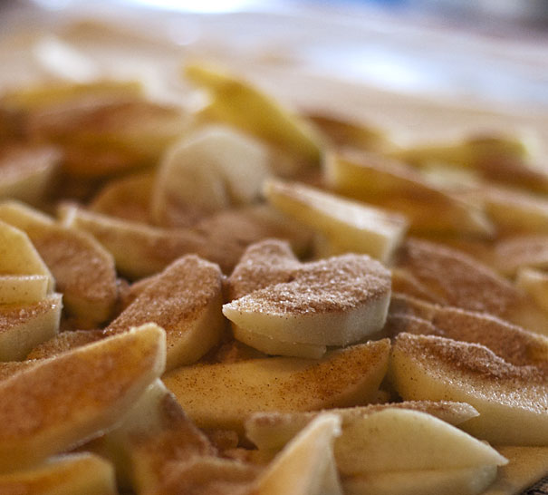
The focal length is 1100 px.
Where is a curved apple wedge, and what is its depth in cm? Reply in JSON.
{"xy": [279, 384], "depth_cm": 29.4}
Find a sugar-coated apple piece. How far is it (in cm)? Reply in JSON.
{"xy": [293, 422], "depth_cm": 26.9}
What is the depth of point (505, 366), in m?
0.309
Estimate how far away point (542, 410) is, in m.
0.297
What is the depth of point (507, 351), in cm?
31.8
